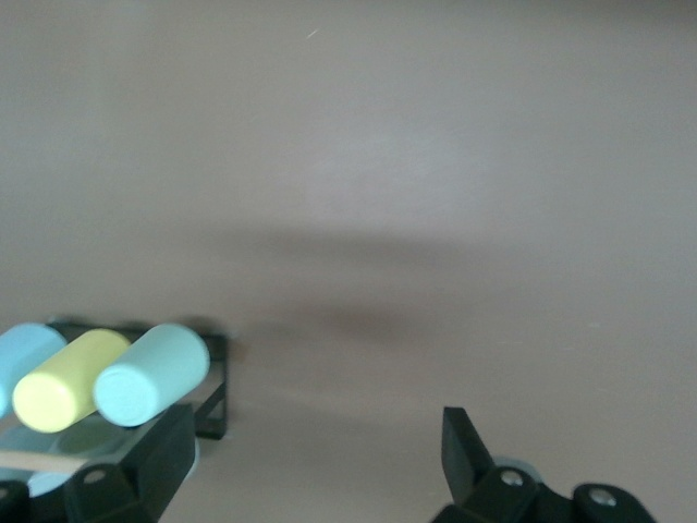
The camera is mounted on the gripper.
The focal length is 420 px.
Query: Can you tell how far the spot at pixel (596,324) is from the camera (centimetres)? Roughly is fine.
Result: 48 centimetres
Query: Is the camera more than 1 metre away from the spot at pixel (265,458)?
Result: no
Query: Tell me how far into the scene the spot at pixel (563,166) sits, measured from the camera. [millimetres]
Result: 453 millimetres
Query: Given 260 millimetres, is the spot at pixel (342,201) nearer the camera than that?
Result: no
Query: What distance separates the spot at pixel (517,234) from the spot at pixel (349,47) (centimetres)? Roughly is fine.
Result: 27 centimetres
